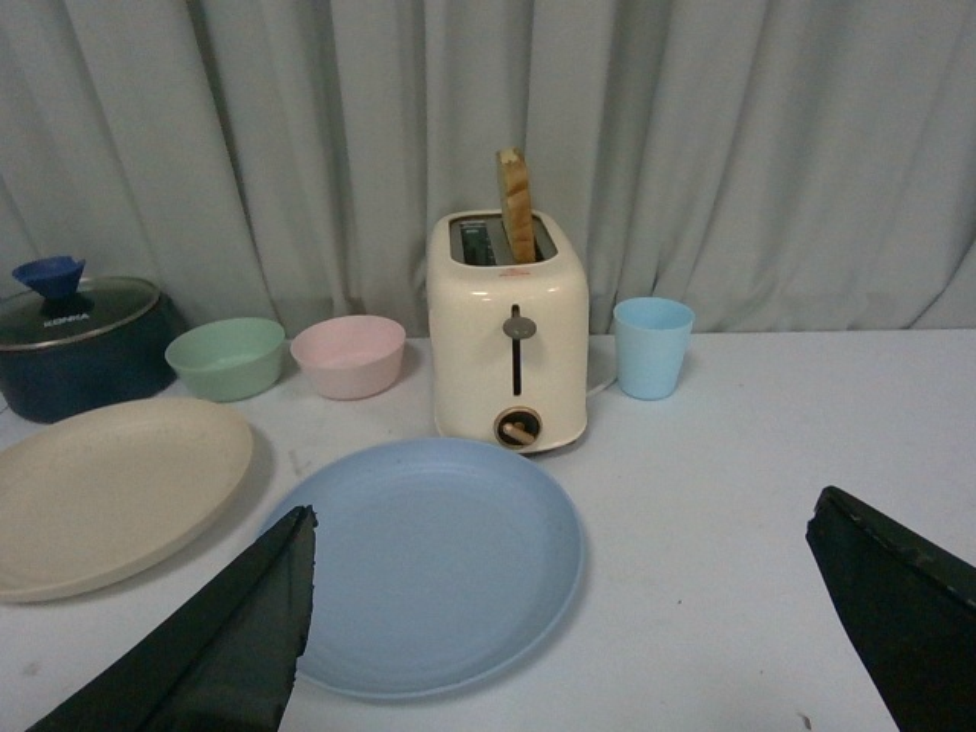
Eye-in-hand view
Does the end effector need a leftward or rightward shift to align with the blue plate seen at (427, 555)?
Left
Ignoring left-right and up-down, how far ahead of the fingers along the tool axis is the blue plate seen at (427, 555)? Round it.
23 cm
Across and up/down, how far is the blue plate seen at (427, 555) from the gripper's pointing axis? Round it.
Left 5 cm, then down 26 cm
